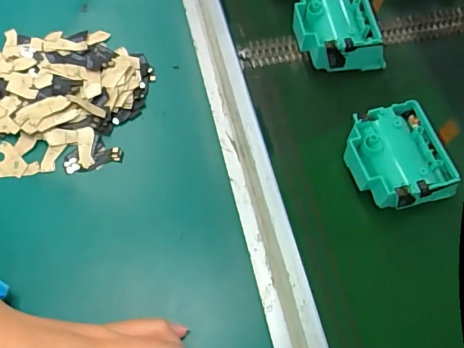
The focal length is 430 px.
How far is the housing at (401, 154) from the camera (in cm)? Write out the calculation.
Edges: (348, 169), (443, 145)
Real span ≈ 7.7 cm
Span in the image = sqrt((443 - 348)^2 + (169 - 145)^2) = 98 px
Distance = focal length * real span / span in the image = 430 * 7.7 / 98 = 33.8 cm
